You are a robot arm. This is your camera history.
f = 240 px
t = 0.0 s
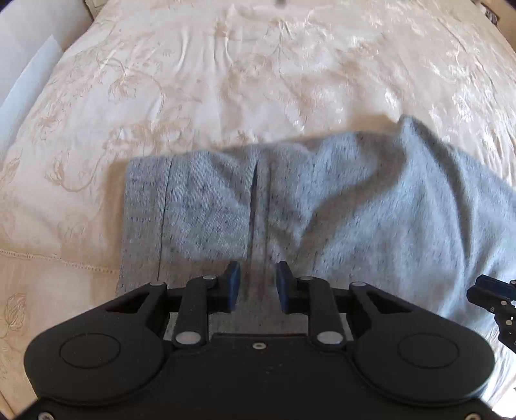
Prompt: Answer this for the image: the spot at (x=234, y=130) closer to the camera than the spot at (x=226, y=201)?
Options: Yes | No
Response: No

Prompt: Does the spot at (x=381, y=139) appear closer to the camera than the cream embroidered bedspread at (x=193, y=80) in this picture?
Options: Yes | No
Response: Yes

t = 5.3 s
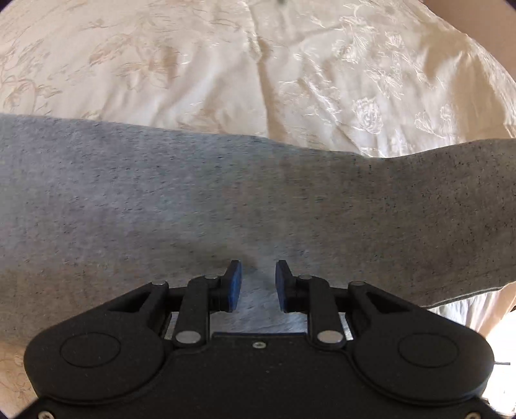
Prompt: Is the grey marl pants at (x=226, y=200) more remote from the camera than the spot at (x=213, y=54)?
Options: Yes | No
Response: No

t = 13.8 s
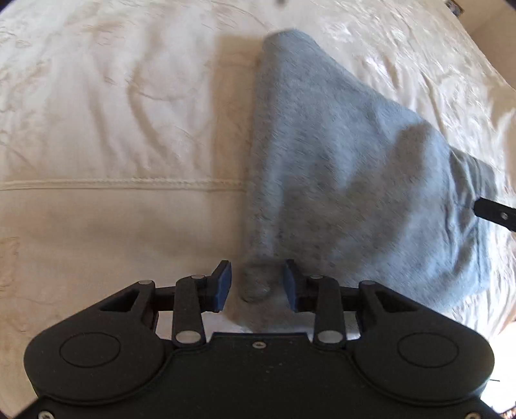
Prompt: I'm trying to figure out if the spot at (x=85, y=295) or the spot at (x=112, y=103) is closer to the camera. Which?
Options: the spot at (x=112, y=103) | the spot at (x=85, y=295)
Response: the spot at (x=85, y=295)

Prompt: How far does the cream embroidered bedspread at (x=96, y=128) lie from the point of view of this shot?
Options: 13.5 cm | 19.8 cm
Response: 13.5 cm

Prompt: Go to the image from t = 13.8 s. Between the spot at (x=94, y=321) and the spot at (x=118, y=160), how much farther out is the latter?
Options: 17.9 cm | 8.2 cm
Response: 8.2 cm

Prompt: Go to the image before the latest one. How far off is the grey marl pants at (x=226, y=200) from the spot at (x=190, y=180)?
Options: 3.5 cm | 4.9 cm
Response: 3.5 cm

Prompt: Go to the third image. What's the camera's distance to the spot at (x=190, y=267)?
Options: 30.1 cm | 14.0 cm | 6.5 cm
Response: 14.0 cm

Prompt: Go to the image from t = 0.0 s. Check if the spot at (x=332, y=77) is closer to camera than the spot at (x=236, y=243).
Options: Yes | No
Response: No

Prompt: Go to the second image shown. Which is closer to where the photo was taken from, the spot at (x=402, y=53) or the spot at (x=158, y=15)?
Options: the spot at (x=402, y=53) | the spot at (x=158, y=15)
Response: the spot at (x=158, y=15)

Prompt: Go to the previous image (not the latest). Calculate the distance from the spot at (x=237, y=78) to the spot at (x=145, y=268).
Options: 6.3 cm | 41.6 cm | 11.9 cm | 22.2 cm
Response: 22.2 cm

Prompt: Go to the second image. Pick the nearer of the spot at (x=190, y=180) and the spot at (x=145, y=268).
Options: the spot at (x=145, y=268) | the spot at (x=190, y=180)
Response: the spot at (x=145, y=268)

